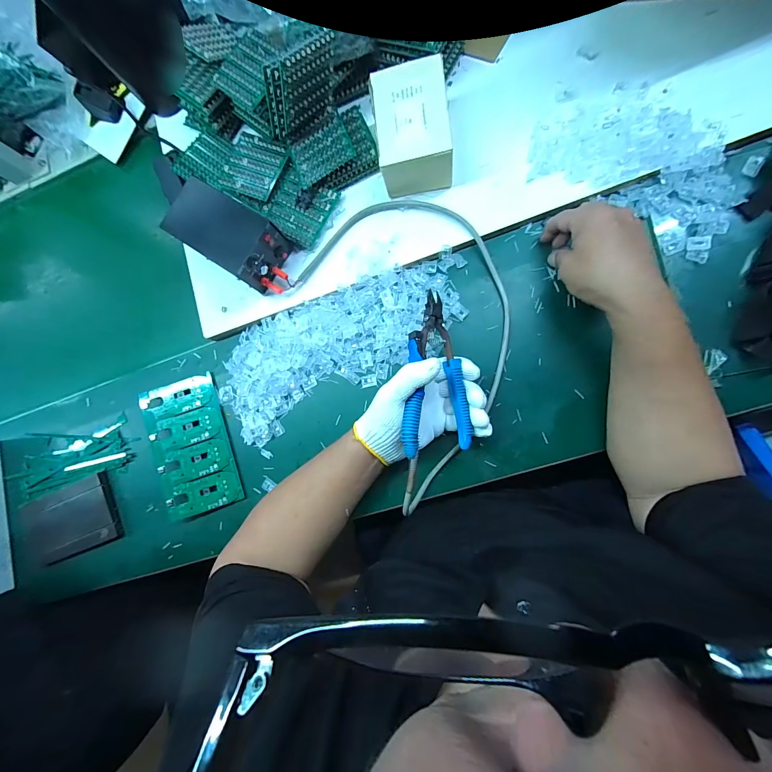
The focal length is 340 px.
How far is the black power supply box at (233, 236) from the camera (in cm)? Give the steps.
Edge pixels: (171, 202), (287, 278)
Physical size ≈ 18.3 cm
Size in the image = √((287 − 171)² + (278 − 202)²) = 139 px
Depth = focal length × physical size ÷ size in the image = 340 × 18.3 ÷ 139 = 44.8 cm
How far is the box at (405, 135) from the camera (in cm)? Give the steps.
Edge pixels: (405, 62), (421, 193)
Physical size ≈ 16.2 cm
Size in the image = √((421 − 405)² + (193 − 62)²) = 132 px
Depth = focal length × physical size ÷ size in the image = 340 × 16.2 ÷ 132 = 41.7 cm
